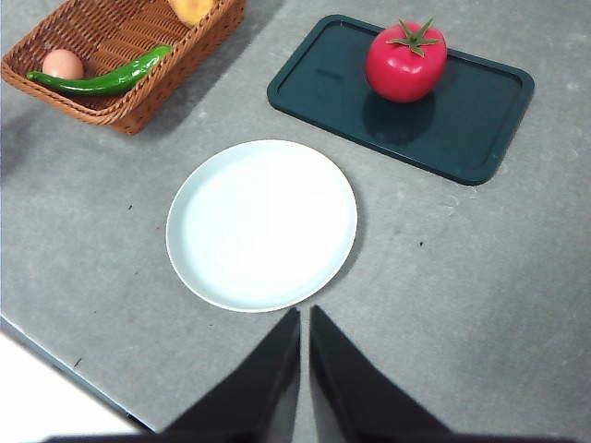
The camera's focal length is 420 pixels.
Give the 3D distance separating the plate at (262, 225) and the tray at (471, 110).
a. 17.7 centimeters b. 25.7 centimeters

b. 25.7 centimeters

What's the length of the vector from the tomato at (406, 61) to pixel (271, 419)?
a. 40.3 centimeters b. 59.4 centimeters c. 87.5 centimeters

a. 40.3 centimeters

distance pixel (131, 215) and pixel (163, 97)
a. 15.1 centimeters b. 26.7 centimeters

a. 15.1 centimeters

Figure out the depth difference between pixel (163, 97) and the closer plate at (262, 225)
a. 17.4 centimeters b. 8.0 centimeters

b. 8.0 centimeters

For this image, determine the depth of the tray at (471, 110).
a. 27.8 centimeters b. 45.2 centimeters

b. 45.2 centimeters

